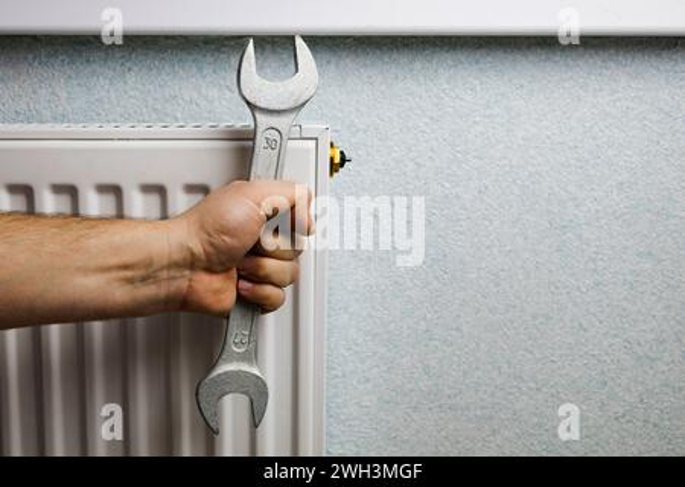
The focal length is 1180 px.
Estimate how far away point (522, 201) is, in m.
0.97
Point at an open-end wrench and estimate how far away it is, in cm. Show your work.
Pixel: (264, 166)
Edge pixels: (218, 431), (297, 35)
Apparent size = √((297 - 218)² + (431 - 35)²) = 404 px
Actual size ≈ 28.3 cm
Distance = focal length × actual size / apparent size = 1180 × 28.3 / 404 = 82.7 cm
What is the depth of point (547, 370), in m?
1.00
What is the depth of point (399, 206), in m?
0.97
